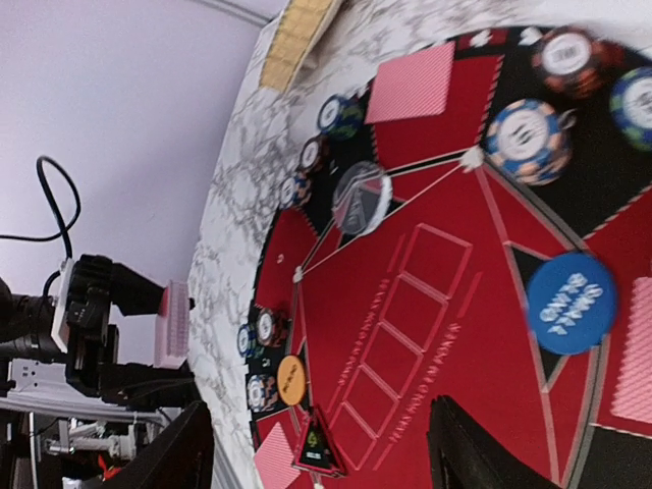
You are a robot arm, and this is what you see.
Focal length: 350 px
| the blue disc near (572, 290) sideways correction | right 12 centimetres |
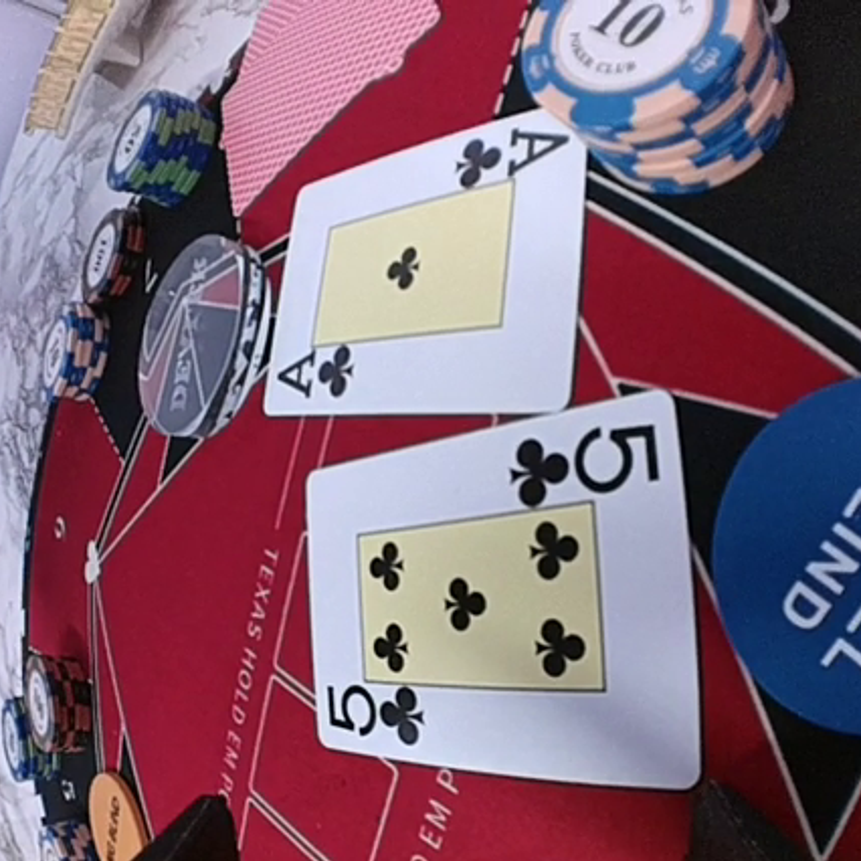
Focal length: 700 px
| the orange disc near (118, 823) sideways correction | left 12 centimetres |
